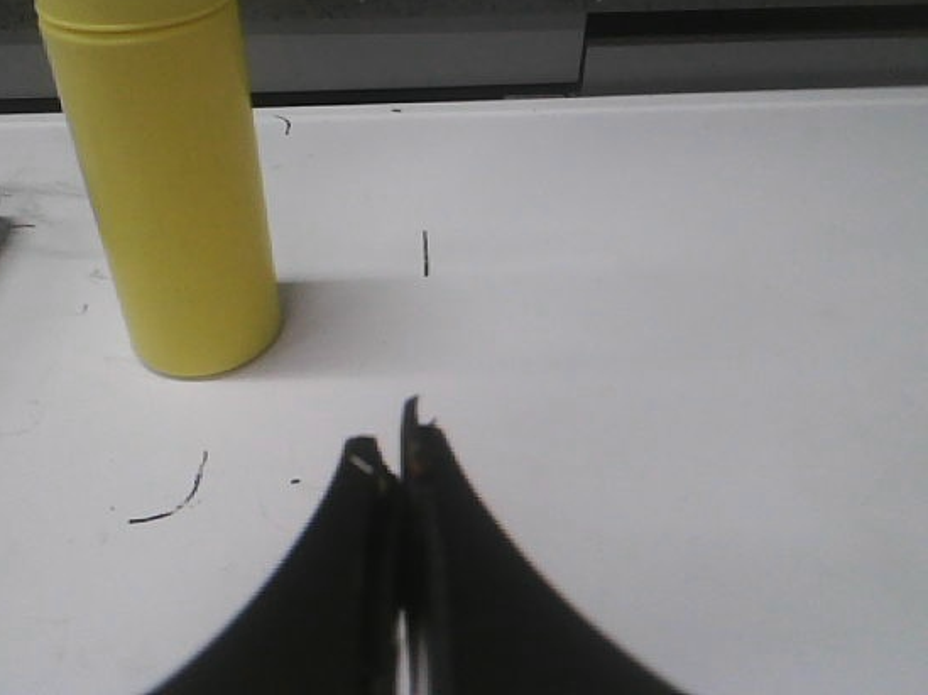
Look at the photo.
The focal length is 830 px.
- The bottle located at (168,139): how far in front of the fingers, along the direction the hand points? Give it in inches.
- 6.7 in
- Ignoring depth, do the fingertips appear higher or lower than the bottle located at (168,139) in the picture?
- lower
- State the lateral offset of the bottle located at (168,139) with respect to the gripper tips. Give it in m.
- 0.074 m left
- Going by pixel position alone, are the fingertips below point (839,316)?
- yes
